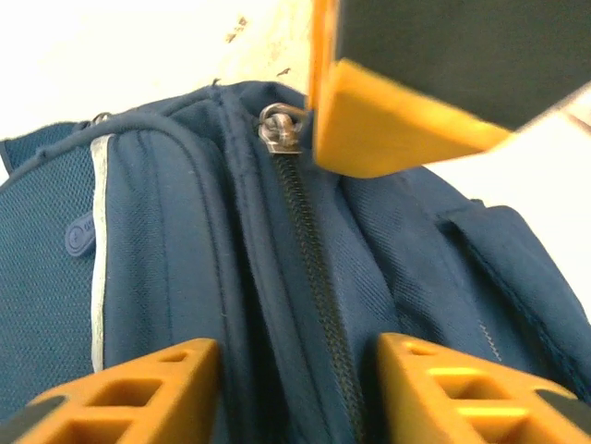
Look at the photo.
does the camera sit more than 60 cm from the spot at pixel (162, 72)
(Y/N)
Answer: N
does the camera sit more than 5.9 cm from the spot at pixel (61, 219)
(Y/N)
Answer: Y
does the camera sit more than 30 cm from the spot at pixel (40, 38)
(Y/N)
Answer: Y
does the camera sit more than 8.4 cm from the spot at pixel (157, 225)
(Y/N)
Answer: Y
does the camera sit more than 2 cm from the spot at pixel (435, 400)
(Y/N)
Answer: Y
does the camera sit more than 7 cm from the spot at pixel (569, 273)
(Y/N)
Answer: Y
